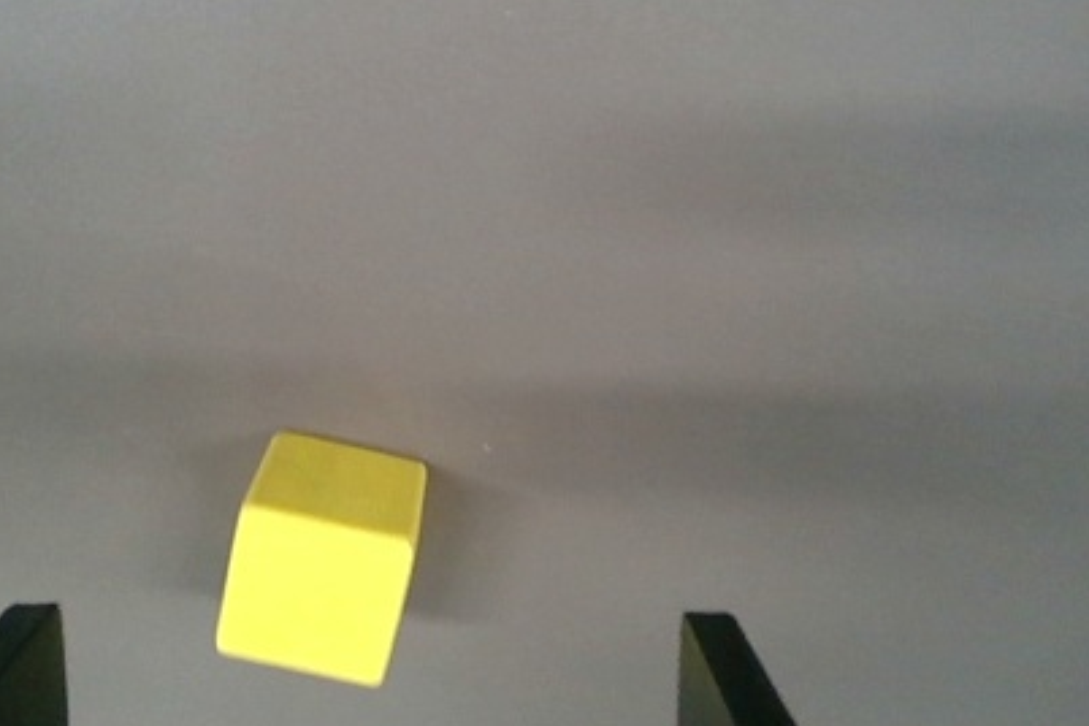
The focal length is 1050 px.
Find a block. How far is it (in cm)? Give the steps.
Pixel: (326, 553)
Edge pixels: (298, 670), (347, 445)
Span in the image = √((347 - 298)² + (670 - 445)²) = 230 px
Physical span ≈ 6.6 cm
Distance = focal length · physical span / span in the image = 1050 · 6.6 / 230 = 30.1 cm
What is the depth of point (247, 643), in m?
0.297
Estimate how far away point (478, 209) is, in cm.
30.9
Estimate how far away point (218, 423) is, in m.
0.334
